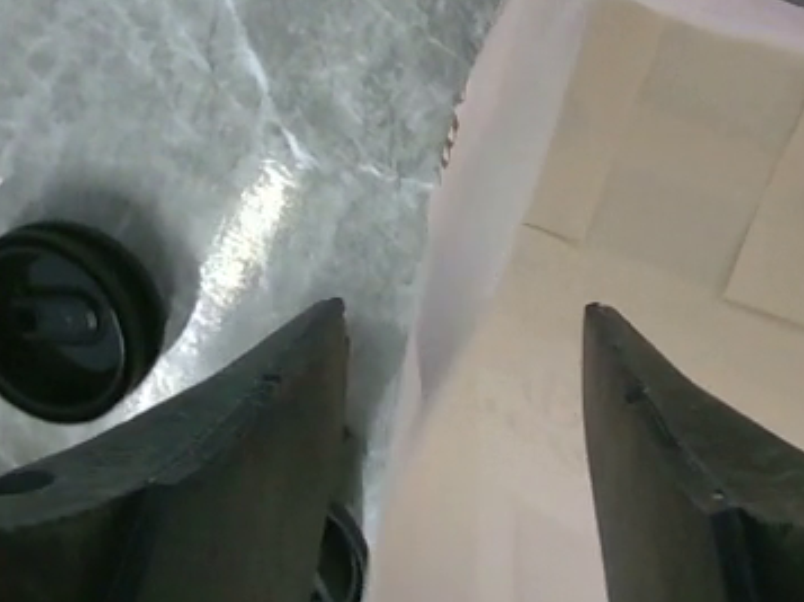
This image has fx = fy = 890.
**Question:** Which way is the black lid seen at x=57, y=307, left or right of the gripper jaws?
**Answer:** Should be left.

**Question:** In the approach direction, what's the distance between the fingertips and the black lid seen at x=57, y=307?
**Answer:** About 5.5 in.

